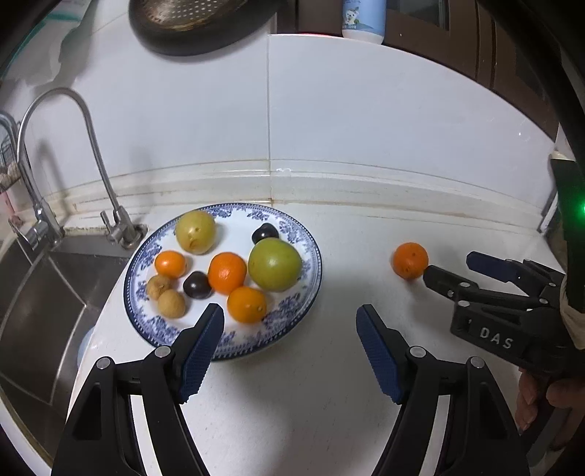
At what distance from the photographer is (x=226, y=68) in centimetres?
21.0

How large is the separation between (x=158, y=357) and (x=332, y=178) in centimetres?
30.0

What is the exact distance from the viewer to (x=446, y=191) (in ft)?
1.00

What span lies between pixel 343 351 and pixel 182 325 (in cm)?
14.2

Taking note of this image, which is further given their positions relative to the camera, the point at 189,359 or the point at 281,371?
the point at 281,371

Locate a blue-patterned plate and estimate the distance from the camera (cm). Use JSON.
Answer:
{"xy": [292, 314], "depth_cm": 18.3}

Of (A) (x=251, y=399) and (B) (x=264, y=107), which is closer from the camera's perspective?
(A) (x=251, y=399)

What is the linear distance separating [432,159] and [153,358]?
0.40m

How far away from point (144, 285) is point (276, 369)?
0.530 feet

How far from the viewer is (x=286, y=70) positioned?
215 millimetres

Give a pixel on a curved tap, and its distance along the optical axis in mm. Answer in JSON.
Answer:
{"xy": [117, 227], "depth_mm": 251}

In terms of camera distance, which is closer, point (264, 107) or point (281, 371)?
point (281, 371)

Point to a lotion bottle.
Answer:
(363, 18)

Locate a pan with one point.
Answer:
(197, 22)

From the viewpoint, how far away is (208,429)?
0.385 ft

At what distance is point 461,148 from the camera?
259mm

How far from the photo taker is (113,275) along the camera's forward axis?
0.792 feet

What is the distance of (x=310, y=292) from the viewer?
200 mm

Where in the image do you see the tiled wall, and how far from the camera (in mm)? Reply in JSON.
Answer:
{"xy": [329, 128], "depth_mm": 269}

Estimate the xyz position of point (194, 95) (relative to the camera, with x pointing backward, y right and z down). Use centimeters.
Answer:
(-23.3, -12.9, -20.8)

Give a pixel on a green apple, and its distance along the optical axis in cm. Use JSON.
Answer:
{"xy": [274, 264], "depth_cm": 18.8}

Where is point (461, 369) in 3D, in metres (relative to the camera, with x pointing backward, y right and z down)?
(-0.058, 0.066, 0.047)

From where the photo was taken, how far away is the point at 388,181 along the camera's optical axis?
308 millimetres
